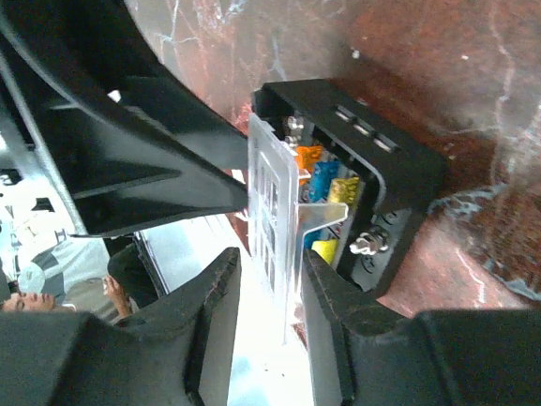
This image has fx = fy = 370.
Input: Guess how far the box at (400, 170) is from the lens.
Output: 12.7 centimetres
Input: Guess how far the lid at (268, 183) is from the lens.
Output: 15.8 centimetres
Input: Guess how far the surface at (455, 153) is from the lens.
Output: 13.1 centimetres
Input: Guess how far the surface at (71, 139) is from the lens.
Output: 16.0 centimetres
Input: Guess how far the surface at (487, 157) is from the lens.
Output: 12.1 centimetres
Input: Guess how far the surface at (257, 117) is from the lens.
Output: 17.3 centimetres
